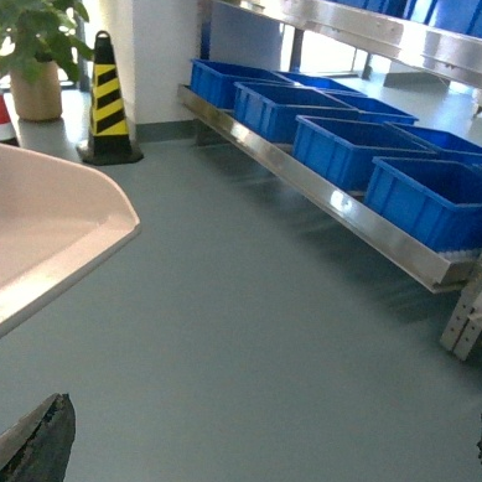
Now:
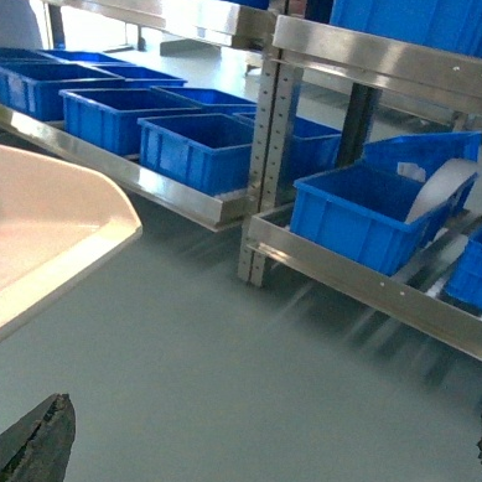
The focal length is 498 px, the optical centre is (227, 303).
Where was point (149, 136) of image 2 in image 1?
[381, 177]
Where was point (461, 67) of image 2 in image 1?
out of view
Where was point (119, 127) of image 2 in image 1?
[350, 161]
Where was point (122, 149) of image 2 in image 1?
[346, 183]
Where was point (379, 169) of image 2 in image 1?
out of view
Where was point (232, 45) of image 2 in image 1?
out of view
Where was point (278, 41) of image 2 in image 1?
out of view
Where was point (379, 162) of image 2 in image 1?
out of view
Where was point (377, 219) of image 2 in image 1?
out of view
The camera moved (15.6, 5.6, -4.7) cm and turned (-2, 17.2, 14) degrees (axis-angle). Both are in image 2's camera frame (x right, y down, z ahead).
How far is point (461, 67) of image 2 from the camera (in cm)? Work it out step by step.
Same point in image 1: out of view, so can't triangulate
Depth by eye ≈ 97.6 cm
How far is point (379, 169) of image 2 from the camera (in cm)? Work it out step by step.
Same point in image 1: out of view, so can't triangulate
Depth by eye ≈ 170.7 cm
